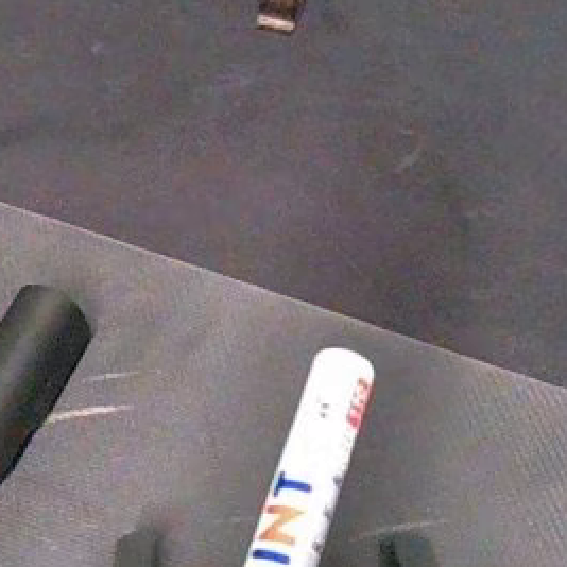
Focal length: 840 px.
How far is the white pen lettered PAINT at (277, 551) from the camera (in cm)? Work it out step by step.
Physical span ~ 1.5 cm
Endpoints: (251, 543), (317, 565)
Span in pixels = sqrt((317 - 251)**2 + (565 - 543)**2) = 70 px
Depth = focal length * physical span / span in pixels = 840 * 1.5 / 70 = 18.0 cm
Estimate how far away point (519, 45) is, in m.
0.29
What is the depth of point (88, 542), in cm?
19.0
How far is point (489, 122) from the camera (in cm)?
26.8
